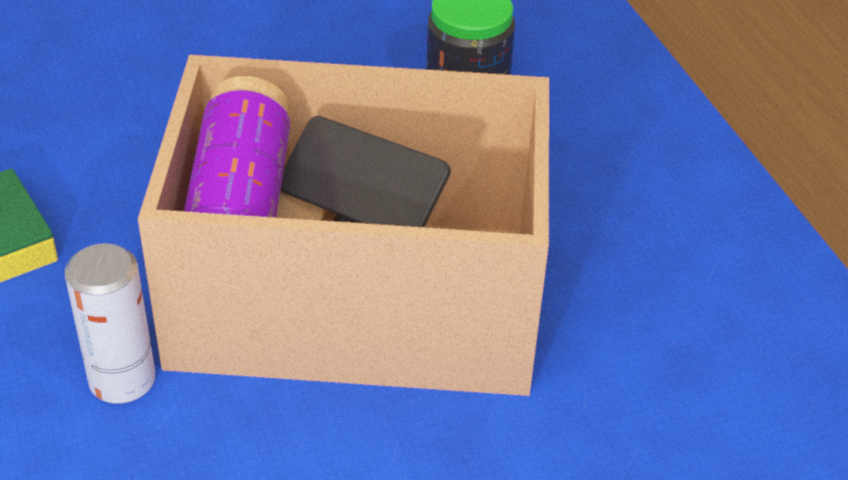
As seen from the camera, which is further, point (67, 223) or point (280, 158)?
point (67, 223)

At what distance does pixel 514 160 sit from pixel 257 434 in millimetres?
324

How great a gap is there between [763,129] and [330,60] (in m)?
1.602

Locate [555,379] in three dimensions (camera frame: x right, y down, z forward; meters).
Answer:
(0.108, 0.114, 1.140)

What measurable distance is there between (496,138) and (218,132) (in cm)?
24.6

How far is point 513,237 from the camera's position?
1014mm

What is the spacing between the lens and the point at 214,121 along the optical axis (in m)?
1.089

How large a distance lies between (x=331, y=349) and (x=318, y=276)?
0.083 m

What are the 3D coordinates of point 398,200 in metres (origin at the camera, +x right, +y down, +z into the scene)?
(-0.020, -0.031, 1.075)

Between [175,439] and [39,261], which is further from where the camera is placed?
[39,261]

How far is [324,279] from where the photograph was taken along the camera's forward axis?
3.438 feet

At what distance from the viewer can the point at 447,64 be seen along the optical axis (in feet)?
4.428

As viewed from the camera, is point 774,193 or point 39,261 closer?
point 39,261

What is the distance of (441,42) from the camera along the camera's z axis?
133.8cm

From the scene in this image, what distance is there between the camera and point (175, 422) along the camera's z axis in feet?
3.599

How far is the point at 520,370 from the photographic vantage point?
3.627 ft

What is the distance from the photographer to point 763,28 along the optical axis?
3.086 metres
